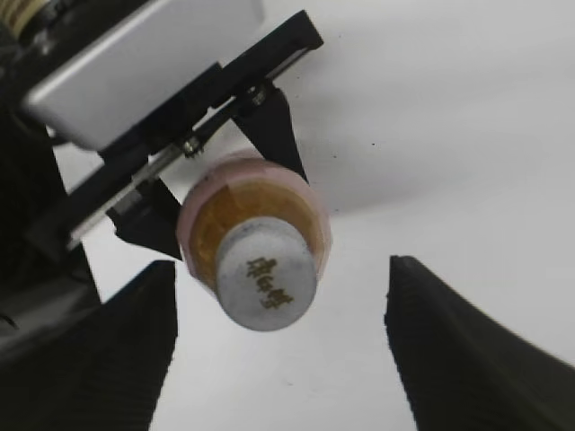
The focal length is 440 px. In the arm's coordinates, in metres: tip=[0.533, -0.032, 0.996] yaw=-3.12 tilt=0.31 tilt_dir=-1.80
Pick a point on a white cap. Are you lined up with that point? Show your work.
White cap: at (266, 280)
Spot straight below the gripper: (285, 291)
Gap right in the image: about -0.006 m
Gap up in the image: about 0.006 m
Image right, in the arm's axes = (cos(yaw), sin(yaw)) = (cos(-3.12), sin(-3.12)) = (-1.000, -0.022)
Image up, in the arm's axes = (-sin(yaw), cos(yaw)) = (0.022, -1.000)
Move = gap right * image right + gap up * image up = -0.006 * (-1.000, -0.022) + 0.006 * (0.022, -1.000) = (0.006, -0.006) m
New position = tip + move = (0.533, -0.032) + (0.006, -0.006) = (0.539, -0.038) m
Length of the move = sqrt(0.006^2 + (-0.006)^2) = 0.008 m
Lined up (within 0.02 m)? 0.008 < 0.02, so yes
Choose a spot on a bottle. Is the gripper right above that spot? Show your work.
Bottle: at (254, 233)
Spot straight below the gripper: (285, 291)
Gap right in the image: about -0.009 m
Gap up in the image: about 0.017 m
Image right, in the arm's axes = (cos(yaw), sin(yaw)) = (cos(-3.12), sin(-3.12)) = (-1.000, -0.022)
Image up, in the arm's axes = (-sin(yaw), cos(yaw)) = (0.022, -1.000)
Move = gap right * image right + gap up * image up = -0.009 * (-1.000, -0.022) + 0.017 * (0.022, -1.000) = (0.009, -0.017) m
New position = tip + move = (0.533, -0.032) + (0.009, -0.017) = (0.542, -0.049) m
Length of the move = sqrt(0.009^2 + (-0.017)^2) = 0.019 m
Lined up (within 0.02 m)? 0.019 < 0.02, so yes
